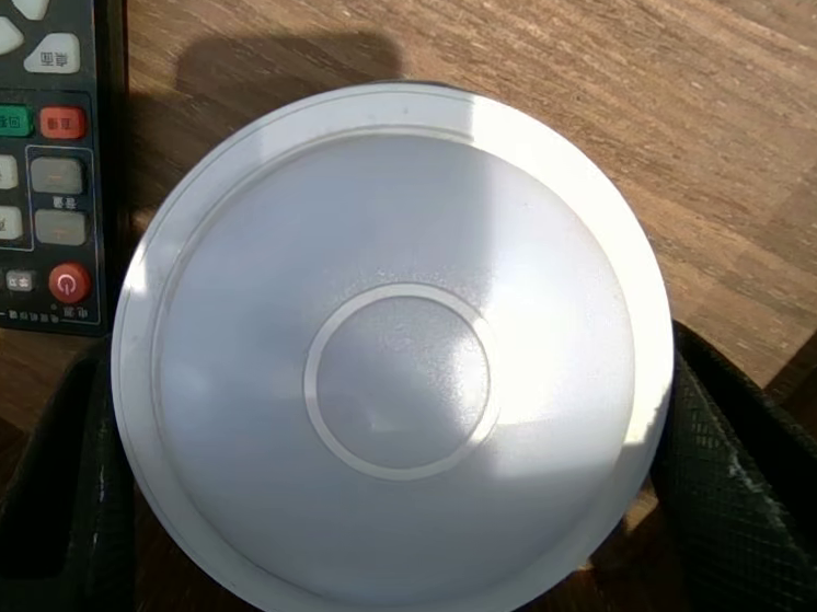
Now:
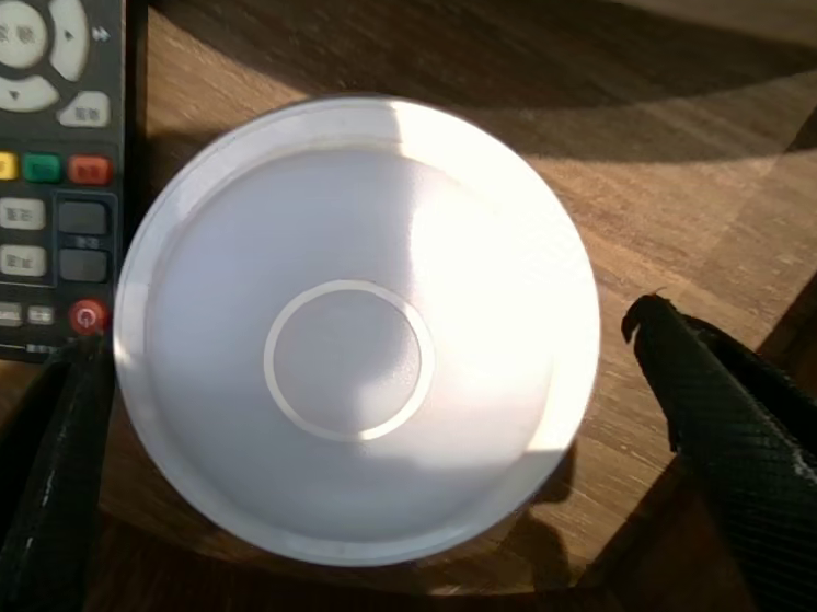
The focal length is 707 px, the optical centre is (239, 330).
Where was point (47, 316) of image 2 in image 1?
[26, 282]
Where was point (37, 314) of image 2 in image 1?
[16, 280]
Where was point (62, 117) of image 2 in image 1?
[28, 63]
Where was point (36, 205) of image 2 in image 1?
[7, 162]
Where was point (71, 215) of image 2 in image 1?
[45, 172]
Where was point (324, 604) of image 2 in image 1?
hidden
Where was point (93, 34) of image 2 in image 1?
out of view
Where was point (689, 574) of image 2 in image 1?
hidden
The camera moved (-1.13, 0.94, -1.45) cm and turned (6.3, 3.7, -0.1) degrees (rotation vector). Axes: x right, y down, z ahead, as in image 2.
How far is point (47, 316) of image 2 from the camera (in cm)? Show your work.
Same point in image 1: (26, 282)
Lens distortion: small
Without the rotation = (26, 282) rotated by (-6.3, -3.7, 0.1) degrees = (-25, 359)
Shift in x = -25 - 47 = -72 px
Pixels from centre = -25 - 239 = -264 px
Depth = (focal length · move right - pixels from centre · move ahead) / shift = (707 · (-1.13) - (-264) · (-1.45)) / (-72) = (-798.91 - 382.8) / (-72) = -1181.71 / (-72) = 16.4 cm
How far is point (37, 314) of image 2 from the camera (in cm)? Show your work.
Same point in image 1: (16, 280)
Lens distortion: small
Without the rotation = (16, 280) rotated by (-6.3, -3.7, 0.1) degrees = (-35, 357)
Shift in x = -35 - 37 = -72 px
Pixels from centre = -35 - 239 = -274 px
Depth = (focal length · move right - pixels from centre · move ahead) / shift = (707 · (-1.13) - (-274) · (-1.45)) / (-72) = (-798.91 - 397.3) / (-72) = -1196.21 / (-72) = 16.6 cm
